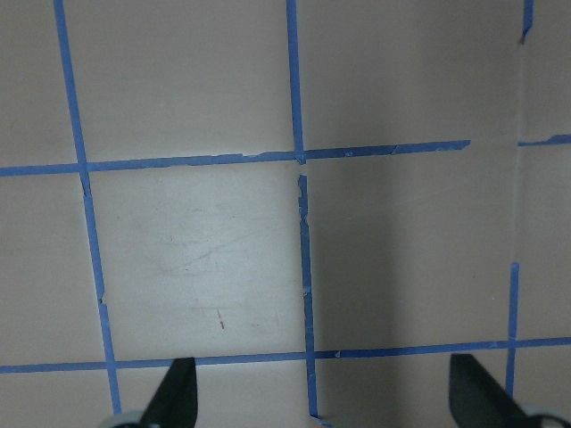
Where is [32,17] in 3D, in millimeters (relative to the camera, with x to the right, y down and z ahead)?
(-267, -208, 430)

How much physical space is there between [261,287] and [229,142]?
0.561ft

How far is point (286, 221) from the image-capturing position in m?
0.470

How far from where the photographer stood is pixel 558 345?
49.7 centimetres

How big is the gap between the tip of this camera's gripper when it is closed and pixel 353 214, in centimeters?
31.9

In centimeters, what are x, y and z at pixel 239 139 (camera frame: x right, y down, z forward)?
(-5.3, -8.3, 45.3)

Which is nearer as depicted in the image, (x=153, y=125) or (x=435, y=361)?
(x=153, y=125)

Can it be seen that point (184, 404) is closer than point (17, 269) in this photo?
Yes

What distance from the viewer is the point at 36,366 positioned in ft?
1.653

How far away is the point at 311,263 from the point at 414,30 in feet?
0.899

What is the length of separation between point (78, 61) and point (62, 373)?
368 mm

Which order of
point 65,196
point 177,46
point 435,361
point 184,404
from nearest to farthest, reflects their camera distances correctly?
1. point 184,404
2. point 177,46
3. point 65,196
4. point 435,361

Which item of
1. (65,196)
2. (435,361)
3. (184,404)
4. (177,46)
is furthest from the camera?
(435,361)

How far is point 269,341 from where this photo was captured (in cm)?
49.7

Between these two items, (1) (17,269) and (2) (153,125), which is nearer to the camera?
(2) (153,125)

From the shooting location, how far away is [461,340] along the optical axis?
49.6 centimetres

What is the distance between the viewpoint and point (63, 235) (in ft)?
1.553

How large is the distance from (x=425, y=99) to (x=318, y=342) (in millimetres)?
304

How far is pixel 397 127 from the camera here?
45.0 cm

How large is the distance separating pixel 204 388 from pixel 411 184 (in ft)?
1.142

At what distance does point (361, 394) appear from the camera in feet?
1.670

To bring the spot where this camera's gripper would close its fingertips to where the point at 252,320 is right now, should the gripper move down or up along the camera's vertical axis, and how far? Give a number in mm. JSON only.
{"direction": "down", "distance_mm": 67}

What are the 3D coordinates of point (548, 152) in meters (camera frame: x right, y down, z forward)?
(0.286, -0.070, 0.454)

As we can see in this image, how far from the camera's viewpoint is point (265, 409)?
513mm

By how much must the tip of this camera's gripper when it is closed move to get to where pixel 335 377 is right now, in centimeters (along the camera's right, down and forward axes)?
(4.5, 14.0, 34.5)

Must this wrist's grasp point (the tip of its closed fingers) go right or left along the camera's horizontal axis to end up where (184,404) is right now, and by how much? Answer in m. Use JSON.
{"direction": "left", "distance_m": 0.045}

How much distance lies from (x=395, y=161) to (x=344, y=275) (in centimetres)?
14.2
